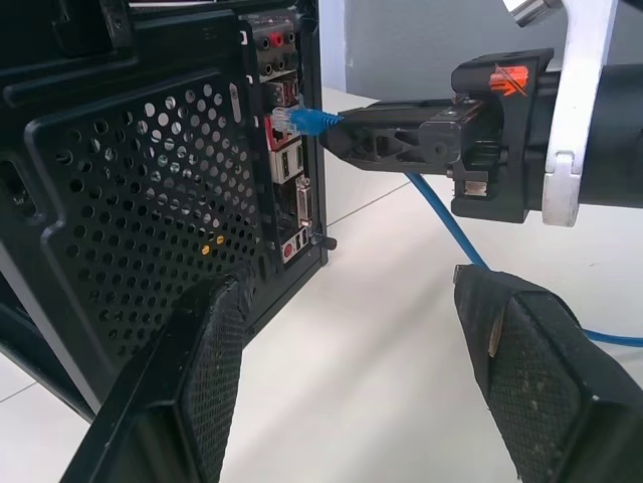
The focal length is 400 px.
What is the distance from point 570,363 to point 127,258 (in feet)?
0.524

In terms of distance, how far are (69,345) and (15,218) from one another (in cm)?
5.6

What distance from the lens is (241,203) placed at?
0.219m

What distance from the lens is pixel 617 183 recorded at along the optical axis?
0.408 ft

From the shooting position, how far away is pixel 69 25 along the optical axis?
0.124 m

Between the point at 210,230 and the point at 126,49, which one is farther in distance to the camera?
the point at 210,230

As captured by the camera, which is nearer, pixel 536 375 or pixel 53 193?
pixel 536 375

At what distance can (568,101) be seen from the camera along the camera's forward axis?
11.8 cm

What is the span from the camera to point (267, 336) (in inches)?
11.01

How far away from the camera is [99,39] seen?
132 millimetres

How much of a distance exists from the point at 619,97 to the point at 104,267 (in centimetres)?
18.8

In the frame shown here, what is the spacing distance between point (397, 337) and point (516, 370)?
7.98 inches

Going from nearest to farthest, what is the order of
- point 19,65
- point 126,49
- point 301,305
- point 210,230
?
point 19,65, point 126,49, point 210,230, point 301,305

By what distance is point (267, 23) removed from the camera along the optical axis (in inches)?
7.76

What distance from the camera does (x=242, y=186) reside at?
0.711ft

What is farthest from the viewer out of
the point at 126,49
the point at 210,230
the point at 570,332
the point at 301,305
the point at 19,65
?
the point at 301,305

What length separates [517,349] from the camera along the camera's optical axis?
0.232ft

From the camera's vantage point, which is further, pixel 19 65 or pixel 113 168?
pixel 113 168

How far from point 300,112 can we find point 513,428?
0.176m

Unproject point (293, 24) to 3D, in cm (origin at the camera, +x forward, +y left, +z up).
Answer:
(21.4, 1.6, 12.0)

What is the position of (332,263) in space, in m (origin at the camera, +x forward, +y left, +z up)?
(0.343, -0.008, -0.016)

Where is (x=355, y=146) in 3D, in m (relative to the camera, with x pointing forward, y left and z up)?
(0.182, -0.015, 0.045)

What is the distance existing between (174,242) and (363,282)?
171mm
